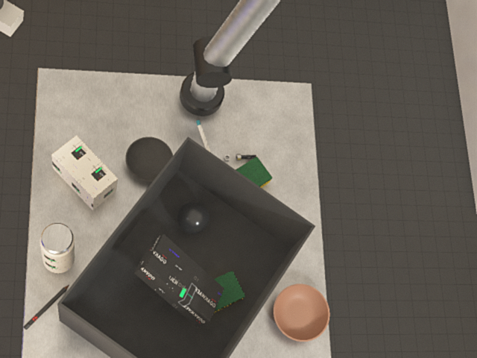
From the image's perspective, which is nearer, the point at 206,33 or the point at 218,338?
the point at 218,338

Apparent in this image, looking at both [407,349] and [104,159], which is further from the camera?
[407,349]

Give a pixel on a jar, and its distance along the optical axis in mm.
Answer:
(57, 247), 1426 mm

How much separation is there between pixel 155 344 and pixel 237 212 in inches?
12.72

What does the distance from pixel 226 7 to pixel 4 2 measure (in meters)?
1.413

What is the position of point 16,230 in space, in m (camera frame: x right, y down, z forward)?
(-0.640, 0.147, 2.284)

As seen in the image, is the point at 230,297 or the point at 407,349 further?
the point at 407,349

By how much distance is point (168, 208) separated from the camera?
5.408 feet

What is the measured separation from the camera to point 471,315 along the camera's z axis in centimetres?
246.1

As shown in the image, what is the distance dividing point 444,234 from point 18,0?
1558 mm

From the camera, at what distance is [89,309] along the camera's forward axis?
5.077 feet

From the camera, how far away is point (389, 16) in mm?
2789

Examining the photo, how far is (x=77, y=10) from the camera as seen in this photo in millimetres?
2563

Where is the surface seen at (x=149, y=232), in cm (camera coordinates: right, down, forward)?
(-18.3, 10.9, 162.3)

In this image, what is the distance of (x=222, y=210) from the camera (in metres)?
1.669

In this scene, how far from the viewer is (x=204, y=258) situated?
5.336 ft

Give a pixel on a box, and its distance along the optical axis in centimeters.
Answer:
(179,280), 148.1 centimeters

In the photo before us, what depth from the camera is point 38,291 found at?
5.065 ft

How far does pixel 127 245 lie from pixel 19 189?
0.841m
